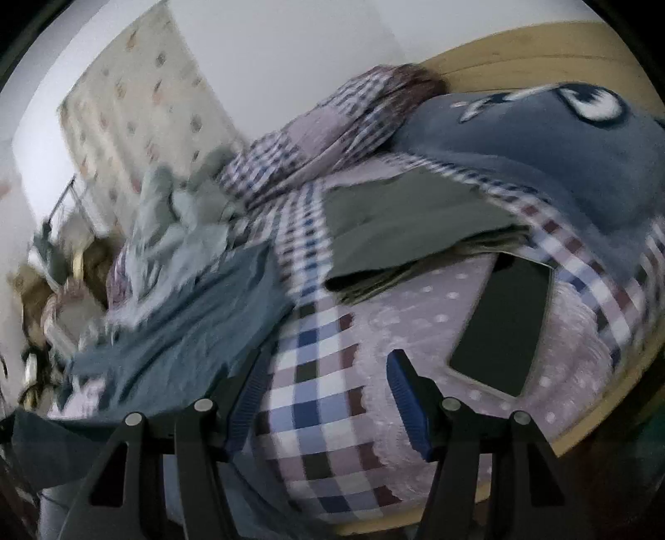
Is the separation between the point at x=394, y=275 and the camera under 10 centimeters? No
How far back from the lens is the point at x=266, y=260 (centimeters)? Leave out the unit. 50.6
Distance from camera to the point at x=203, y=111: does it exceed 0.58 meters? Yes
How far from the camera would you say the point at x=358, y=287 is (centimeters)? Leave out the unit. 27.6
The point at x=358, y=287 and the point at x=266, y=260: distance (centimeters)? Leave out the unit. 28.4
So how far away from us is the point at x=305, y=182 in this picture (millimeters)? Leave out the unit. 918
